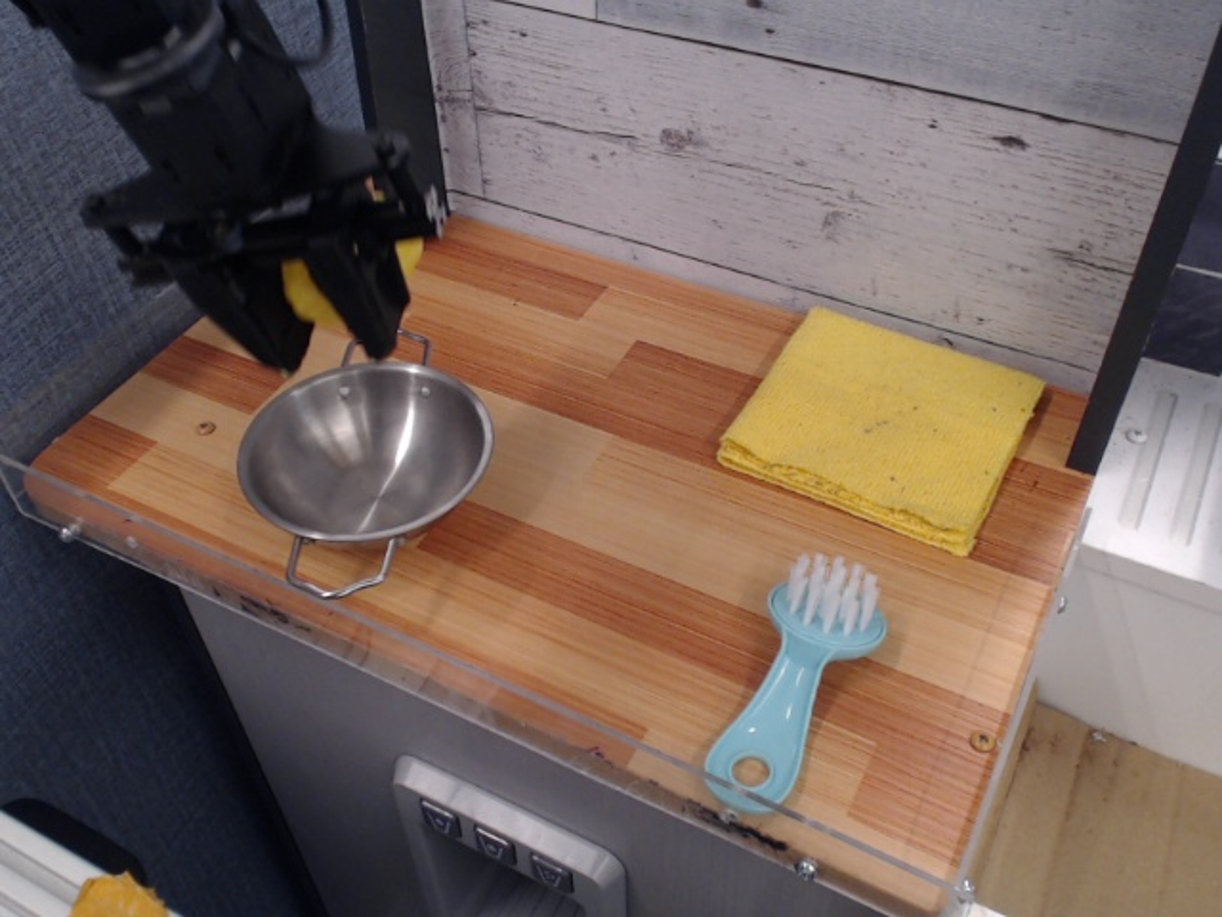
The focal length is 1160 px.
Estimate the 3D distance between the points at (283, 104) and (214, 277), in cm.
5.3
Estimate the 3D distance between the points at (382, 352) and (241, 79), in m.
0.088
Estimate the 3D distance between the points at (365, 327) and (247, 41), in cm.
8.4
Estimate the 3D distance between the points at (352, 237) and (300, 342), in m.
0.064
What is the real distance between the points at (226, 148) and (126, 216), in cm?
4.7
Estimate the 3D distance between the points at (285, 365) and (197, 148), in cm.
8.2
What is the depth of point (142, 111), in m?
0.293
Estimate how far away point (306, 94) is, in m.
0.335
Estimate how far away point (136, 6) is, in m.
0.272
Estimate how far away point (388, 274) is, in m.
0.358
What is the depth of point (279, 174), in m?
0.317
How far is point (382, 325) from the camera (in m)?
0.344
